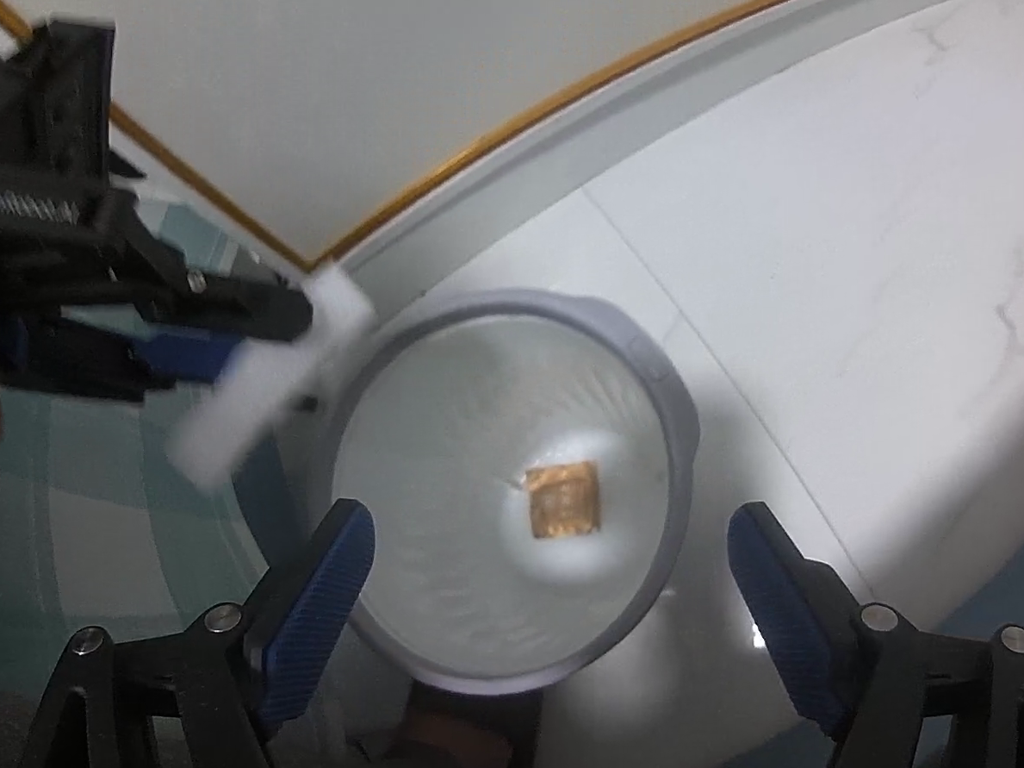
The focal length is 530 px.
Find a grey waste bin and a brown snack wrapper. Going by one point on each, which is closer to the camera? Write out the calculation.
Grey waste bin: pixel (660, 370), depth ~ 24.0 cm
Brown snack wrapper: pixel (561, 500), depth ~ 44.5 cm
Compare the depths: 24.0 < 44.5
Closer to the camera: grey waste bin
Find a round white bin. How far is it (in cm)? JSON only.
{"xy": [513, 507], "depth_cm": 45.0}
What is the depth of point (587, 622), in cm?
22.8
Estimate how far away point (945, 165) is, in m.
0.444
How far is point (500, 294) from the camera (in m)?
0.280
